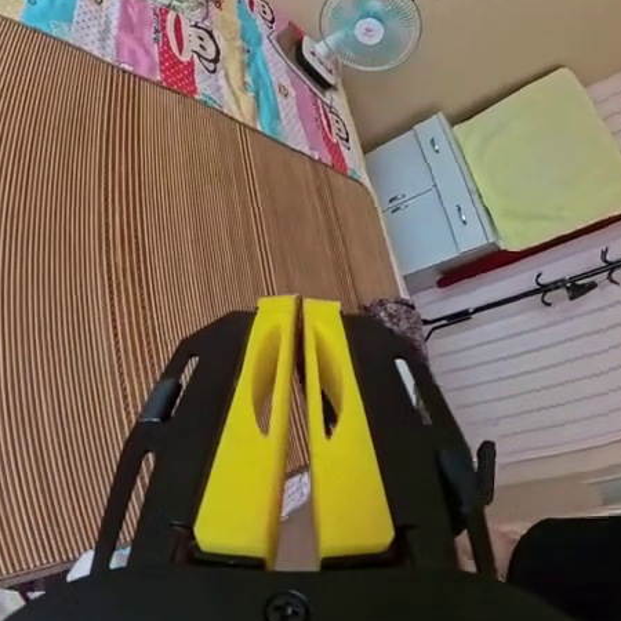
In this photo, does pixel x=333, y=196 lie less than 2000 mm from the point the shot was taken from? Yes.
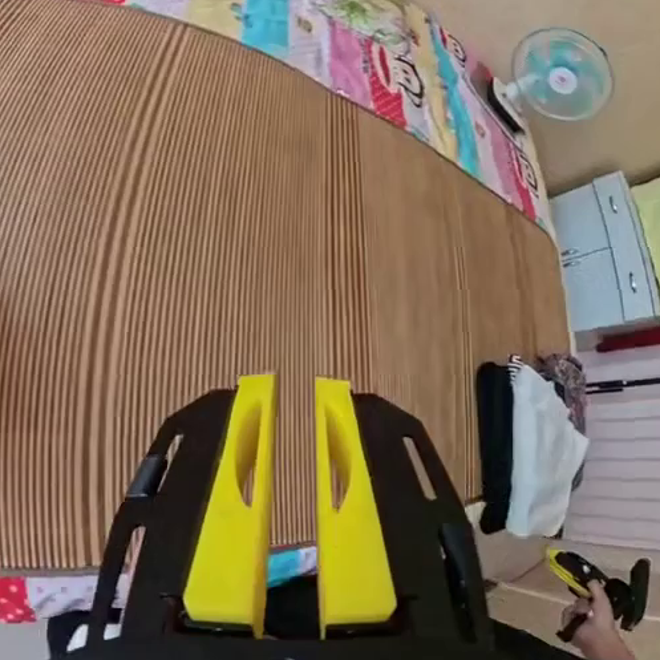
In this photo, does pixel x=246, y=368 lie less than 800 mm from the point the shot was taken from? Yes.
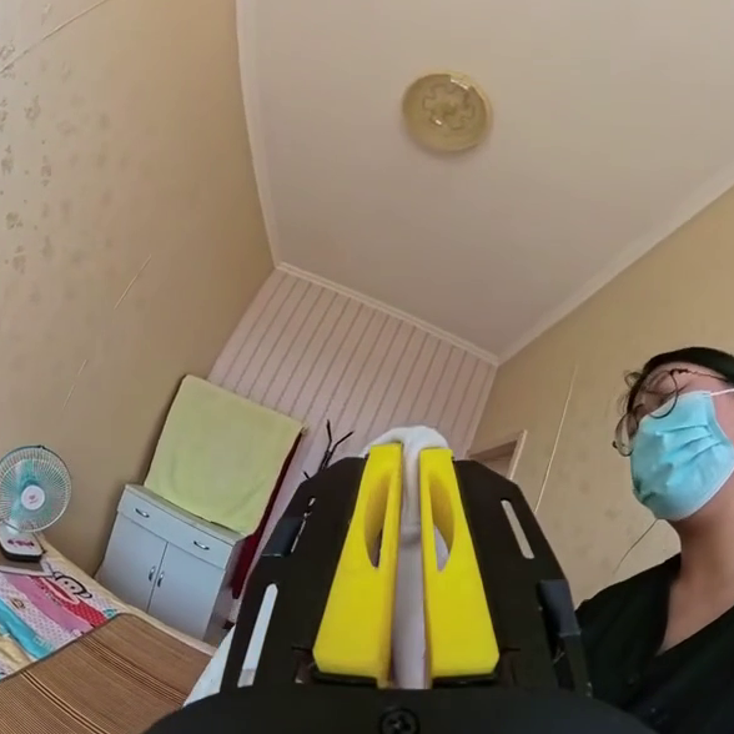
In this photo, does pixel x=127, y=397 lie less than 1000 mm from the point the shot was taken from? No.
